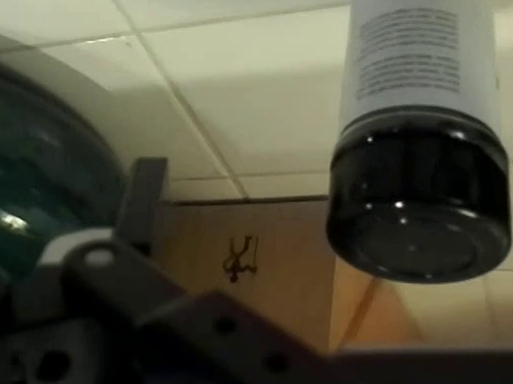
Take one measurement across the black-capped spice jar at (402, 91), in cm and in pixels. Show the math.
True span ≈ 3.9 cm
Edge pixels: (343, 91), (496, 91)
Span in the image = 496 − 343 = 153 px
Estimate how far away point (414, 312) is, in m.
0.480
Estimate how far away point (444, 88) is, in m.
0.183
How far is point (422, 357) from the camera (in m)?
0.095
